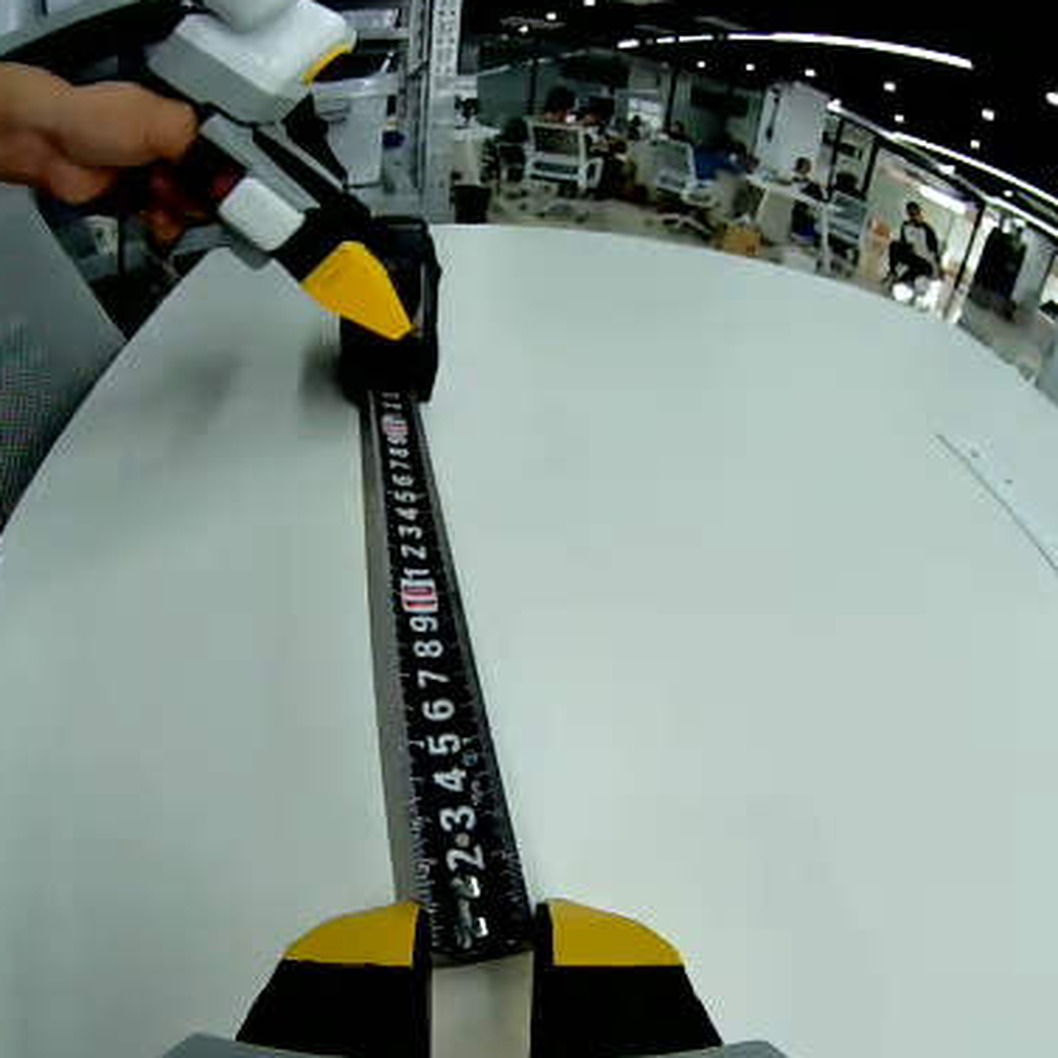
The real-world width of the tape measure at (442, 767) is close to 2.5 centimetres.
Looking through the camera, the tape measure at (442, 767) is about 13.7 centimetres away.
